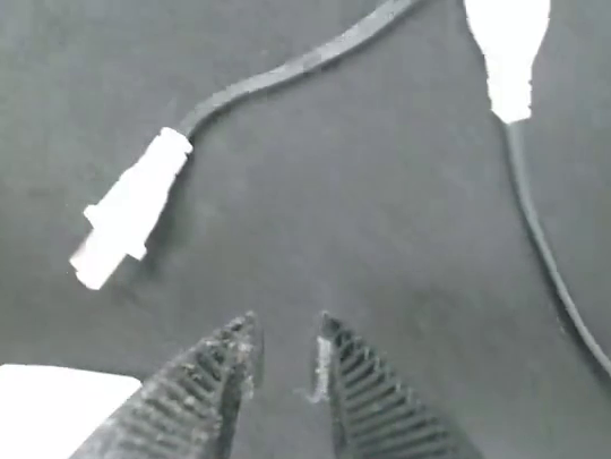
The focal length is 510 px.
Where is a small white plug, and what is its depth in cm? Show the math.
Location: (123, 218)
Endpoints: (89, 288), (158, 135)
Size in pixels = √((158 − 89)² + (288 − 135)²) = 168 px
Actual size ≈ 5.4 cm
Distance from the camera = focal length × actual size / size in pixels = 510 × 5.4 / 168 = 16.4 cm
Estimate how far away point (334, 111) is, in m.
0.166
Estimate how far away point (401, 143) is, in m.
0.169
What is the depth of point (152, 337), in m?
0.178
